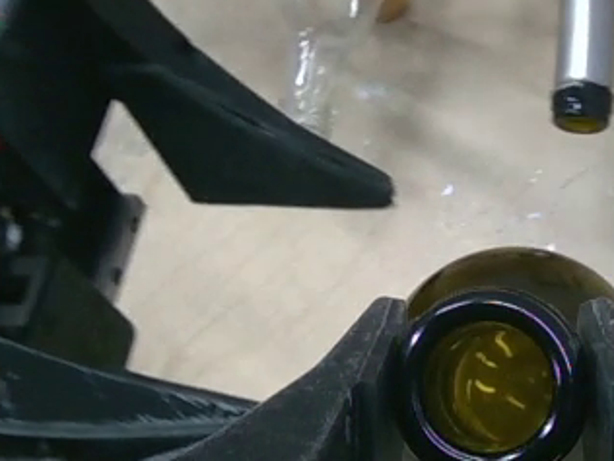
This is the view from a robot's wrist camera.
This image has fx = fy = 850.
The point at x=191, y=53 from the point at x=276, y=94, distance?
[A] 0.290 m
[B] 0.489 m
[A]

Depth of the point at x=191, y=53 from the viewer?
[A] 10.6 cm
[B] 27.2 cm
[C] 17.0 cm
[B]

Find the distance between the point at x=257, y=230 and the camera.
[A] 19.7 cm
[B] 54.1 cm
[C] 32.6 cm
[B]

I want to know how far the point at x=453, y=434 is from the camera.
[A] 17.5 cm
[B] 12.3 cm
[B]

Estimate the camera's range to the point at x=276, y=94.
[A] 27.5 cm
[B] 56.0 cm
[B]

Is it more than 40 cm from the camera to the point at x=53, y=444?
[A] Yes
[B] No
[B]

